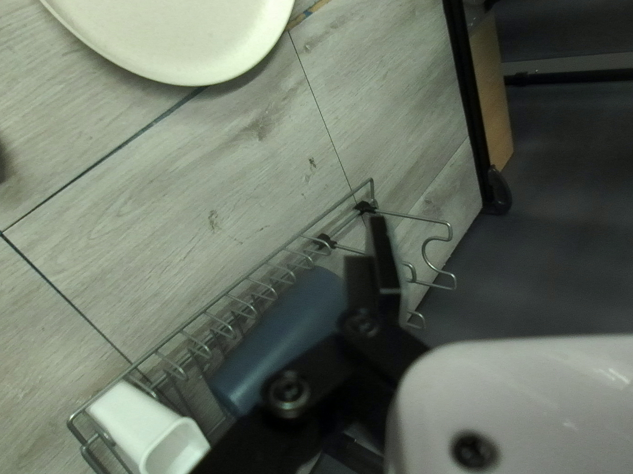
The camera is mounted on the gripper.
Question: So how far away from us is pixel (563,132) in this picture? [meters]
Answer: 0.896

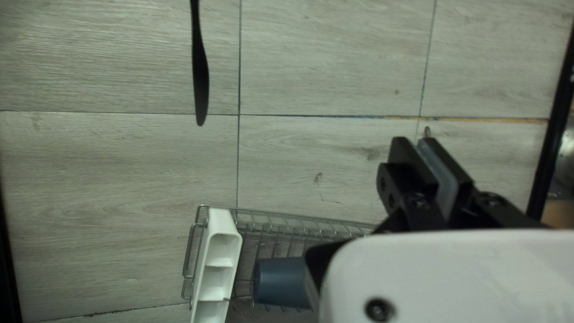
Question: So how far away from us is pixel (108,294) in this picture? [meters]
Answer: 0.486

